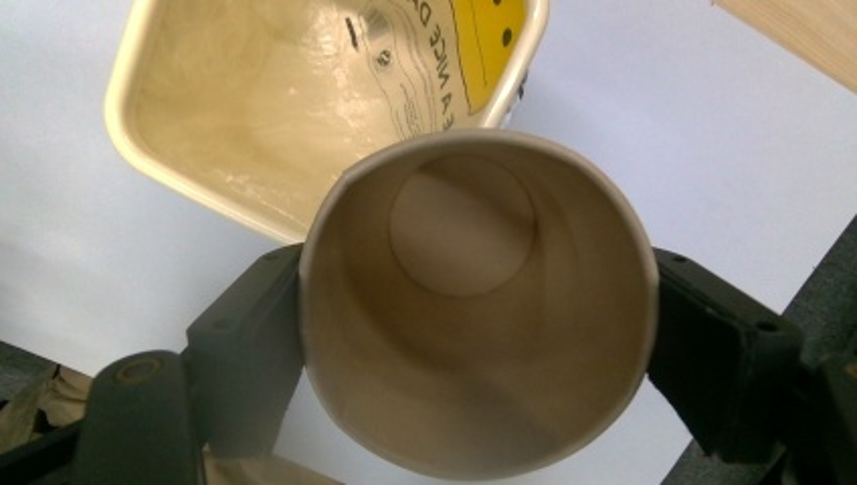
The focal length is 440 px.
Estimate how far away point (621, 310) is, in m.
0.093
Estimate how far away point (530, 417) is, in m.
0.102
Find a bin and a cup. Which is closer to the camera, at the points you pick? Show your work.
Bin: at (231, 112), depth ~ 28.5 cm
Cup: at (475, 304), depth ~ 17.0 cm
Compare the depths: 17.0 < 28.5
Answer: cup
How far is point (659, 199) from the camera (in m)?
0.354
